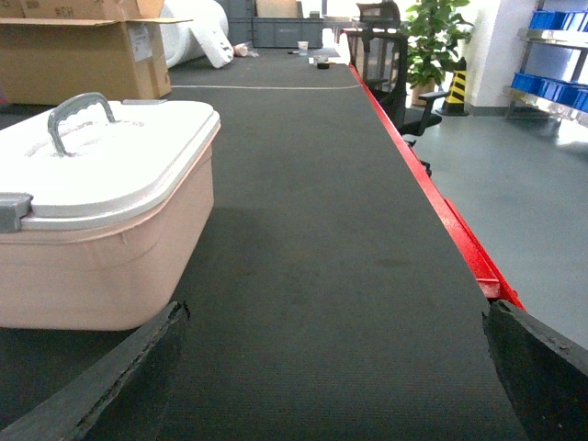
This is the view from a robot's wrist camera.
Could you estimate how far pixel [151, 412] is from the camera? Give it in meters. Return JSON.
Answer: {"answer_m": 0.08}
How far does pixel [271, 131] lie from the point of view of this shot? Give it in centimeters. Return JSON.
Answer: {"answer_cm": 97}
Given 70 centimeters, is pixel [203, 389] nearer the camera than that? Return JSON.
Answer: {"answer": true}
